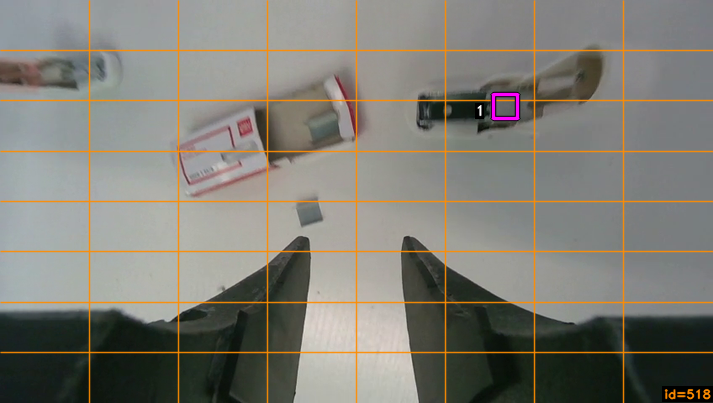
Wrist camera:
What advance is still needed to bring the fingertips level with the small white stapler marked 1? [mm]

58 mm forward.

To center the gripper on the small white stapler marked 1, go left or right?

Right for the small white stapler marked 1.

